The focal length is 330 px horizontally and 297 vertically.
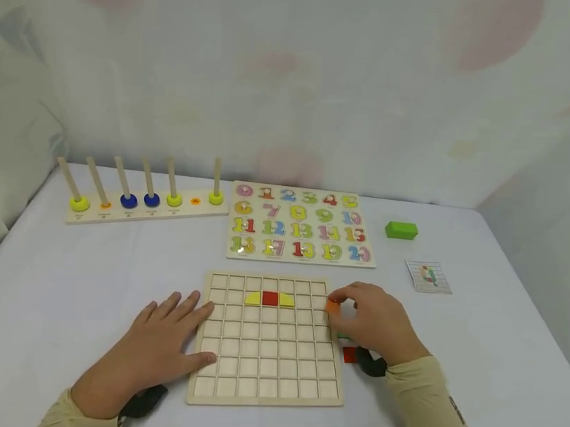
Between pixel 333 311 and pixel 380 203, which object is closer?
pixel 333 311

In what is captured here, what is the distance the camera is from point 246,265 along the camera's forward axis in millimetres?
609

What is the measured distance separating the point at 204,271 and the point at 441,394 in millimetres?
406

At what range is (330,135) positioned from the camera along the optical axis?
0.700 m

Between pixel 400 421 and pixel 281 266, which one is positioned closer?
pixel 400 421

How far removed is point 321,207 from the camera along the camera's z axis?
0.756m

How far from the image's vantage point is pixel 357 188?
2.667 ft

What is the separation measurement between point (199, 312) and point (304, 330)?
0.176 metres

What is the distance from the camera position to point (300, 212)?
2.397ft

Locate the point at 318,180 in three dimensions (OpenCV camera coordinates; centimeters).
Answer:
(8.1, -8.6, 77.9)

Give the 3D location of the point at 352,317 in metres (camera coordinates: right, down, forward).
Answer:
(0.102, 0.172, 0.493)

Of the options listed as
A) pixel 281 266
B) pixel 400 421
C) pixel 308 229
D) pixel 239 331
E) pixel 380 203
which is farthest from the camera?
pixel 380 203

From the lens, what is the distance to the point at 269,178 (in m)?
0.768

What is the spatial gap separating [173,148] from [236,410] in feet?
1.773

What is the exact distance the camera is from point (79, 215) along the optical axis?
2.018ft

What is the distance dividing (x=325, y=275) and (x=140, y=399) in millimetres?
358

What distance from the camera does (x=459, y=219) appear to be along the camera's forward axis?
0.840 metres

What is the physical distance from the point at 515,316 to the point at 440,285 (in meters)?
0.156

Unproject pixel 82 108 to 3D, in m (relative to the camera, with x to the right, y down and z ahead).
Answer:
(-0.383, -0.220, 0.621)

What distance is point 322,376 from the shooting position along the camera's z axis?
499 millimetres

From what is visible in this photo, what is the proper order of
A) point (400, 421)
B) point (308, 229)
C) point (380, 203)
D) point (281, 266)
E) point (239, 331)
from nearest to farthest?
point (400, 421) < point (239, 331) < point (281, 266) < point (308, 229) < point (380, 203)

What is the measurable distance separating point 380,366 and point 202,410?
0.254 m

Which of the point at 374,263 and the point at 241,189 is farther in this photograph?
the point at 241,189
